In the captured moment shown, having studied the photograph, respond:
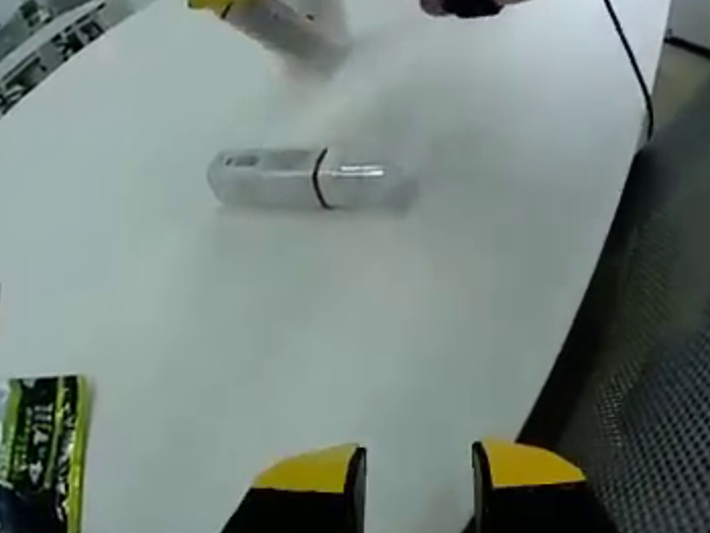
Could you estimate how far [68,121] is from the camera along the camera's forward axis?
0.49 m

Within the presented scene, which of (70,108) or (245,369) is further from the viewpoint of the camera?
(70,108)

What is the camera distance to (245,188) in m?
0.26

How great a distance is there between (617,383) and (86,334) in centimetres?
29.9

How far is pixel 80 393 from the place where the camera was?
0.21 metres

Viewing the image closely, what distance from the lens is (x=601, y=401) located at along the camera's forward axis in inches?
5.95

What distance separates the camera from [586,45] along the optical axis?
0.32 m

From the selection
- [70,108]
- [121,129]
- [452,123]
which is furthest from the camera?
[70,108]

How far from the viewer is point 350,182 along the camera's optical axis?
233 millimetres

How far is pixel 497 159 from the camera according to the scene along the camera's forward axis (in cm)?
24.8

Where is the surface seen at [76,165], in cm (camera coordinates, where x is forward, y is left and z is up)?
(38.8, 30.8, 10.4)

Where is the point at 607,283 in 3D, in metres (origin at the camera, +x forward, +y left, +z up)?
(0.188, -0.125, -0.010)

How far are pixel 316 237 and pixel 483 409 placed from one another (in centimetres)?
13.1

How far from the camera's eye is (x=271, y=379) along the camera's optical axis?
194 mm

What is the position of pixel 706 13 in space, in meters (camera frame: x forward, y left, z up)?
(1.376, -1.790, 1.336)

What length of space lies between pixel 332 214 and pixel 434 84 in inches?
5.95

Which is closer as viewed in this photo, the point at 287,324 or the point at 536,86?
the point at 287,324

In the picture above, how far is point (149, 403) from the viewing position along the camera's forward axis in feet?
0.66

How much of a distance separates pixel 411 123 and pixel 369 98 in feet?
0.17

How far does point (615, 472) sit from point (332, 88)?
335mm

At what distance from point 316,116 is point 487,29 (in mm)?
205

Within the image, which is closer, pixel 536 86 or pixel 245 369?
pixel 245 369

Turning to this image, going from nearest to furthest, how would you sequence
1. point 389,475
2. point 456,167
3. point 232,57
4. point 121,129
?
point 389,475, point 456,167, point 121,129, point 232,57
